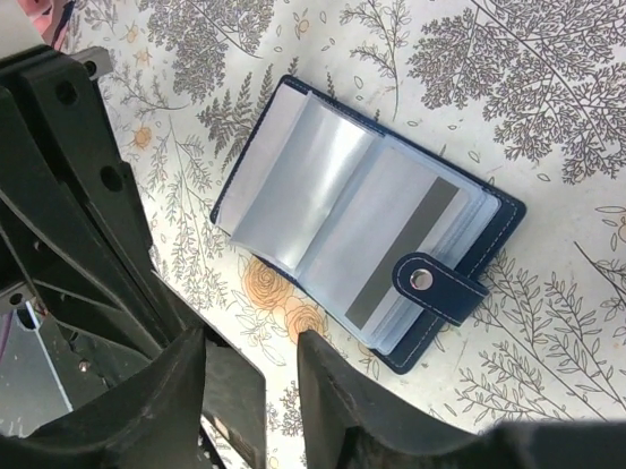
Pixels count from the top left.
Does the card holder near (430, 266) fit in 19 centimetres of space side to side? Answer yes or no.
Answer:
yes
